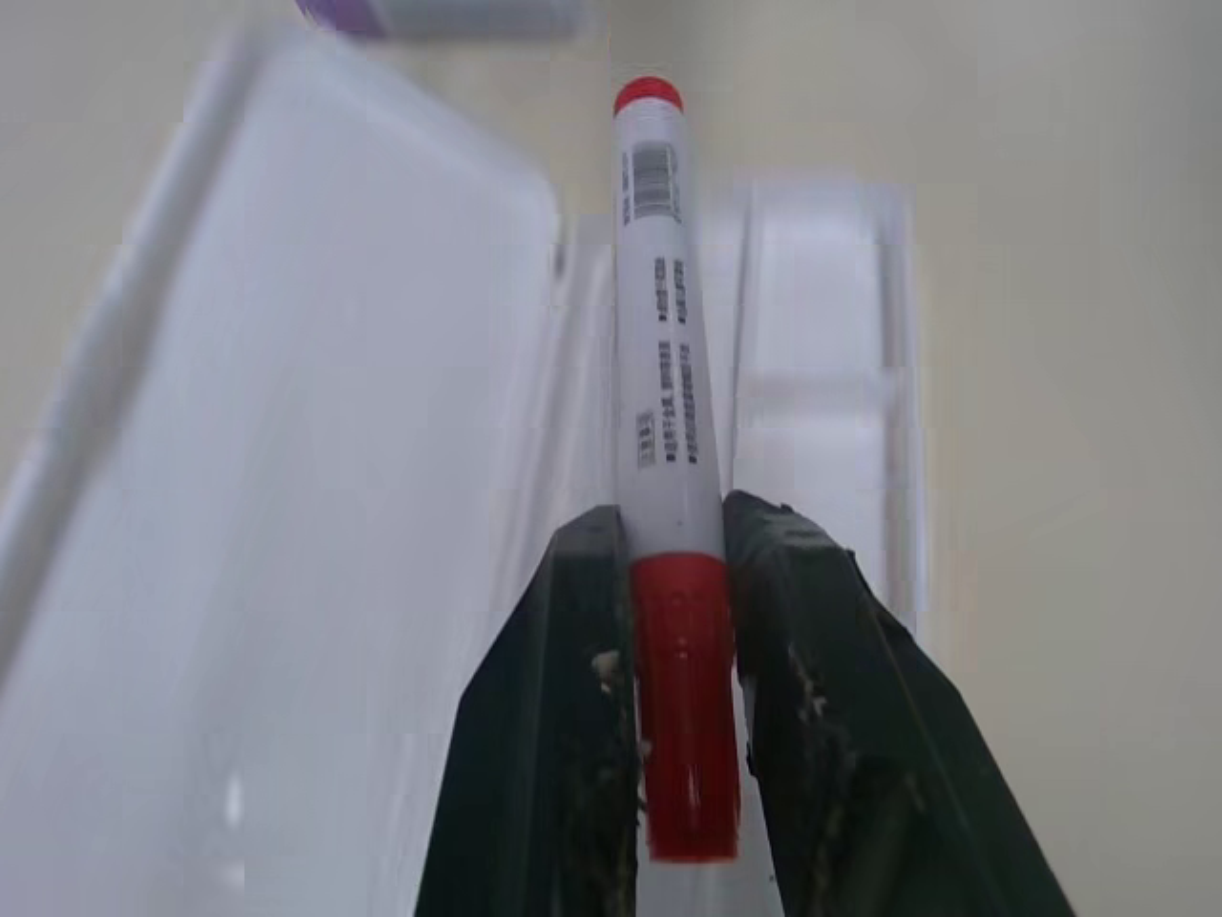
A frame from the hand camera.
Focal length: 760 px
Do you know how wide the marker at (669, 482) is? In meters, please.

Somewhere near 0.013 meters.

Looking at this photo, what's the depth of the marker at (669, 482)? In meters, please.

Roughly 0.094 meters from the viewpoint.

